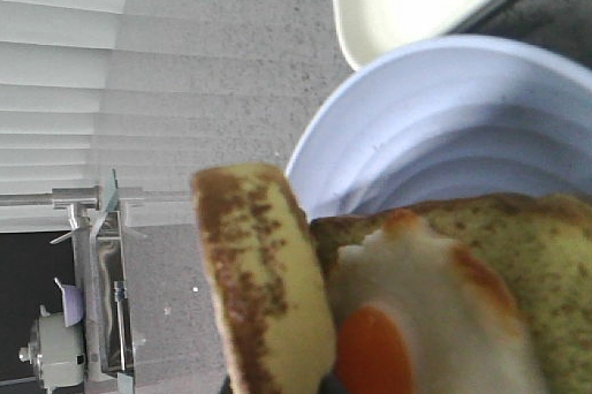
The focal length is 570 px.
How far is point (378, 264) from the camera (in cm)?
17.5
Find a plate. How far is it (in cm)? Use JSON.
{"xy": [449, 116], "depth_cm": 17.7}
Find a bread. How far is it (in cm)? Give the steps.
Location: (263, 269)
Opposite edges: (221, 332), (328, 309)
Apparent span = √((328 - 221)² + (332 - 309)²) = 109 px
Physical span ≈ 1.9 cm
Distance = focal length · physical span / apparent span = 570 · 1.9 / 109 = 9.9 cm
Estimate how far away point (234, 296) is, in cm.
9.1
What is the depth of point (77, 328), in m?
1.80
